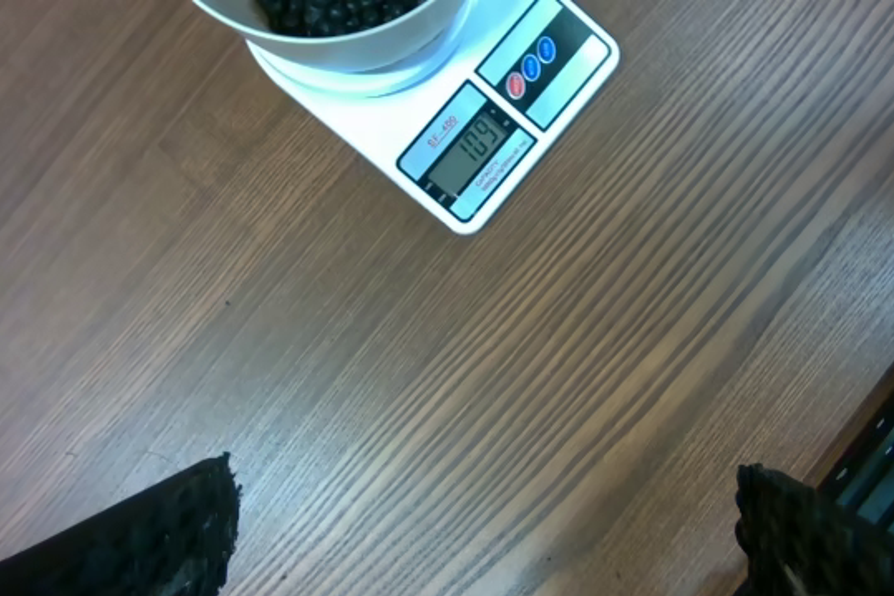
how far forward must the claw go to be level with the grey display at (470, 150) around 25.4 cm
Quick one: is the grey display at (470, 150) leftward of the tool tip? yes
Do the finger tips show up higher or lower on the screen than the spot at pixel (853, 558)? higher
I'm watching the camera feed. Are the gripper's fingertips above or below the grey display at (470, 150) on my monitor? below
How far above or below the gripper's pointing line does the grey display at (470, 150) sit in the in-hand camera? up: 1.2 cm
